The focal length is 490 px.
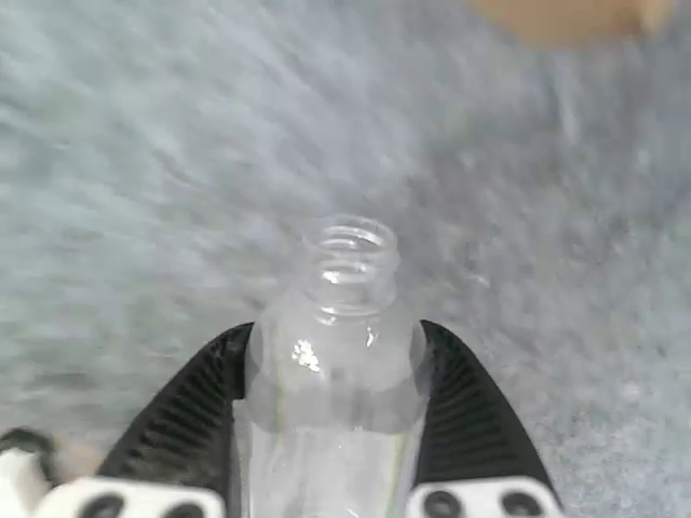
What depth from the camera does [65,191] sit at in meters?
0.16

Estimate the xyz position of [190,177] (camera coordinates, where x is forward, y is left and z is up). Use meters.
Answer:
(0.159, 0.054, 0.027)

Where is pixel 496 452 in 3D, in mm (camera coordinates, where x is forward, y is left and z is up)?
(86, -25, -34)

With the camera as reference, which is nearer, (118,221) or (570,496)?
(118,221)

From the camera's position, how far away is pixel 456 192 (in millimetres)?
164

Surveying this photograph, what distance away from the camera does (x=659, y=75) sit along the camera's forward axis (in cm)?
15.8

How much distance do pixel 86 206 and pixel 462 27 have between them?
0.436ft

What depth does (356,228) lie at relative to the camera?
165 millimetres

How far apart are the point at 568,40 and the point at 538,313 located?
9.0 centimetres

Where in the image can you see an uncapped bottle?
(343, 372)

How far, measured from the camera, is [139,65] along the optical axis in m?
0.15

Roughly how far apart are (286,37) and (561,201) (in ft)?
0.34

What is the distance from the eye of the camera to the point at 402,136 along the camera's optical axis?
15.8cm

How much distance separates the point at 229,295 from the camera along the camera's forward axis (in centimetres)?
17.0

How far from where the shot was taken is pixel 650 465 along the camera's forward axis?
201 millimetres

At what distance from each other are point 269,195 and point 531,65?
94 millimetres

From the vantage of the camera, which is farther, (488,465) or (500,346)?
(500,346)

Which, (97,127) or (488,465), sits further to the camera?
(97,127)
